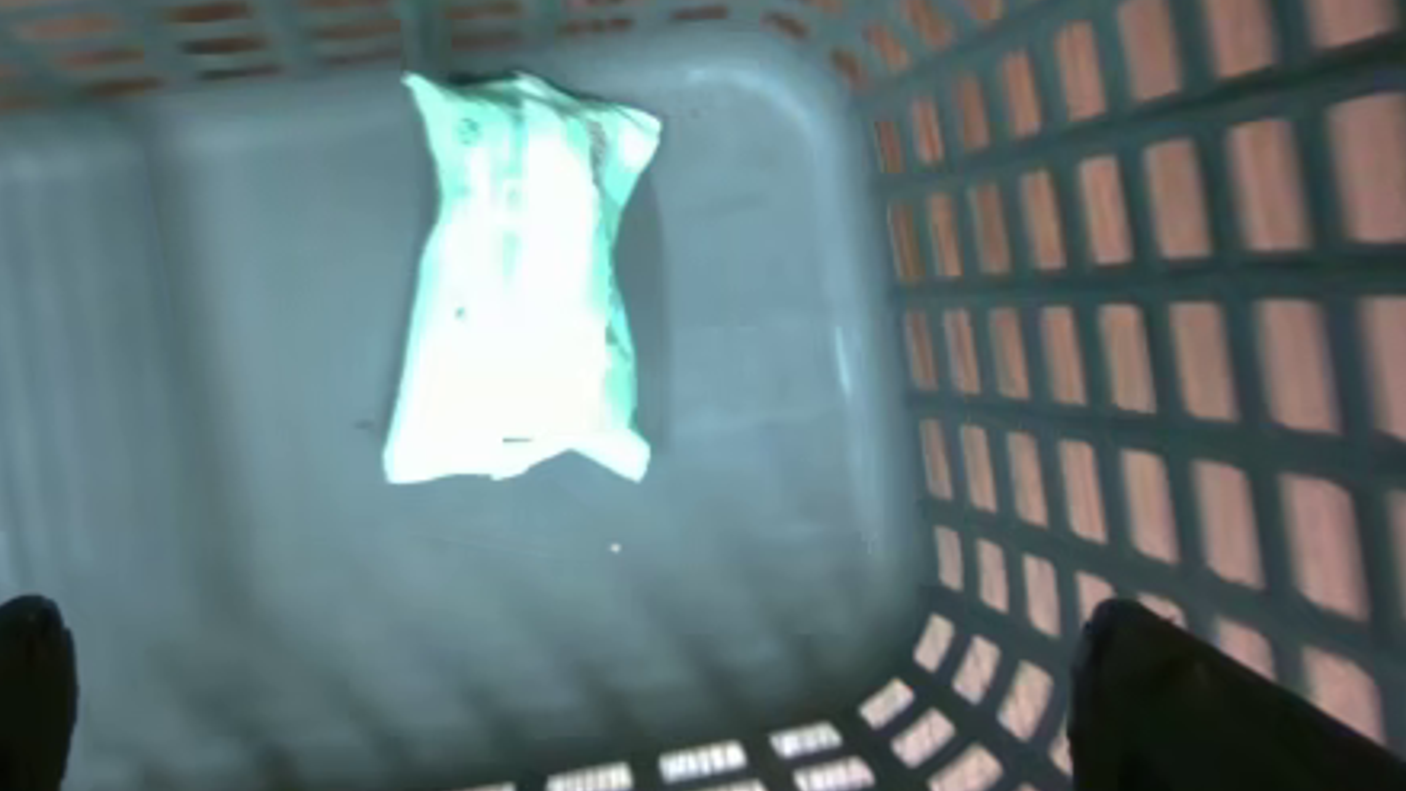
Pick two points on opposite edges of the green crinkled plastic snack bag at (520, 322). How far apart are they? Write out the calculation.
Real span: about 12.7 cm
Edges: (516, 475), (528, 79)
Apparent span = sqrt((528 - 516)^2 + (475 - 79)^2) = 396 px
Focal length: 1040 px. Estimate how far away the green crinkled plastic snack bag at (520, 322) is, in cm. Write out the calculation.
Distance from the camera = focal length * real span / apparent span = 1040 * 12.7 / 396 = 33.4 cm
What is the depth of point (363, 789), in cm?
33.8
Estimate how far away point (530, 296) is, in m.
0.312
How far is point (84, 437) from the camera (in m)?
0.336
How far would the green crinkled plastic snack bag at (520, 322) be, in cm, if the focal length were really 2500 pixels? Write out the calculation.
Distance from the camera = focal length * real span / apparent span = 2500 * 12.7 / 396 = 80.2 cm
